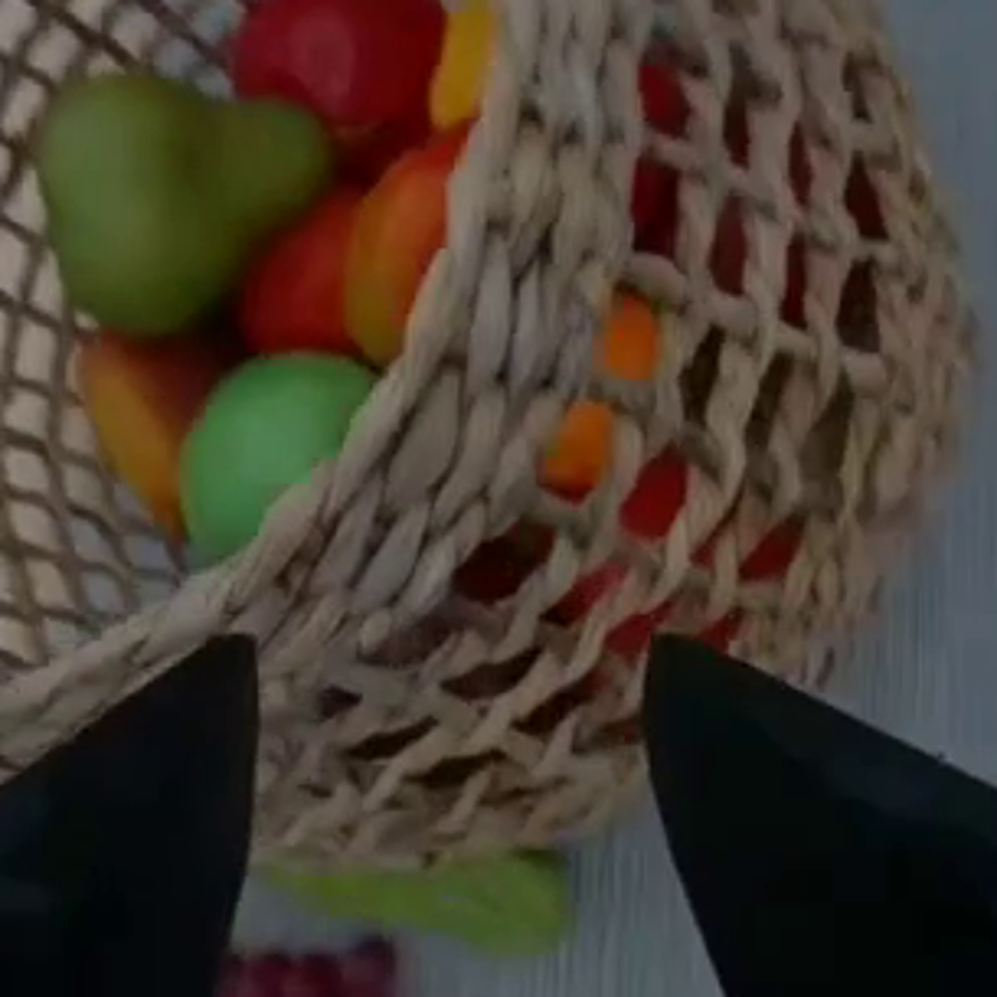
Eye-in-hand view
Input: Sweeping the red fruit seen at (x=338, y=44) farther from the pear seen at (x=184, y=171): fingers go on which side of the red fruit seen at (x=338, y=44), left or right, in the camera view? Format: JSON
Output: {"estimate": "left"}
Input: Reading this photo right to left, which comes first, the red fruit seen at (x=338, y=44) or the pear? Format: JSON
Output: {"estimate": "the red fruit"}
